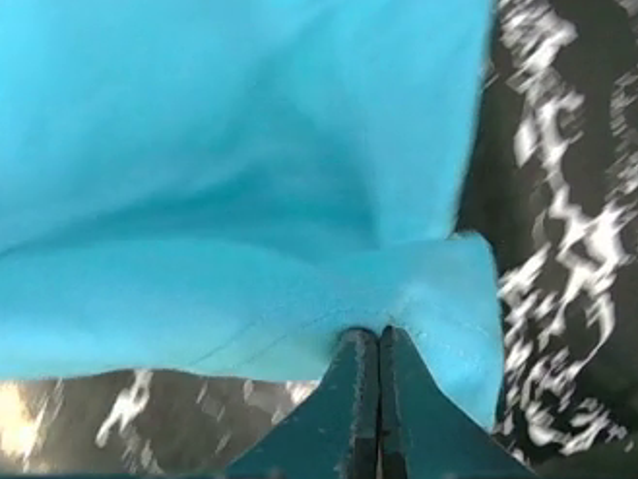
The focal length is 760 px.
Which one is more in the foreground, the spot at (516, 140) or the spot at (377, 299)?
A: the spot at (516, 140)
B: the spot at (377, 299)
B
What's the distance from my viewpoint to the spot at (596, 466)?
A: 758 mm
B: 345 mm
B
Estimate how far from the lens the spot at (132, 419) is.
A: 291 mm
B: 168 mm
A
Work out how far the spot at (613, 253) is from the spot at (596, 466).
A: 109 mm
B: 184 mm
A
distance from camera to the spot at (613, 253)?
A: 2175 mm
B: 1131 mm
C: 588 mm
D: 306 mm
D
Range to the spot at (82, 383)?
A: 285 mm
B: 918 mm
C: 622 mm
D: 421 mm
A
